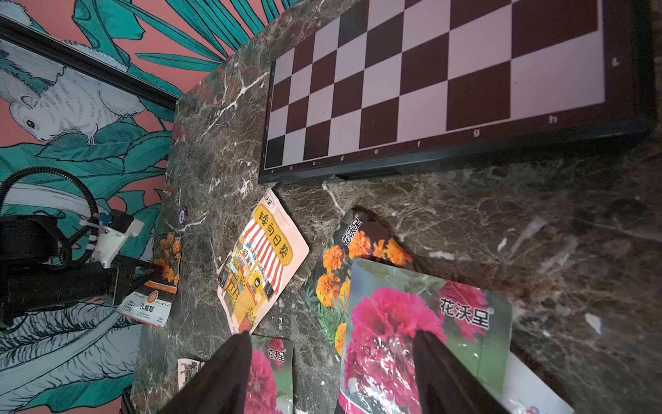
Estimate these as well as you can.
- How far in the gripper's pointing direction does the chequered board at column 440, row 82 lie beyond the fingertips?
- 0.107 metres
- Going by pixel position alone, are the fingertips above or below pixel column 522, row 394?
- above
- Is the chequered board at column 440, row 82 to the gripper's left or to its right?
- right
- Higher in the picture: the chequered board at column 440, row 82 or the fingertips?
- the chequered board at column 440, row 82
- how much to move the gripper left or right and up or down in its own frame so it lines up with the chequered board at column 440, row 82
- 0.072 metres right, 0.091 metres up
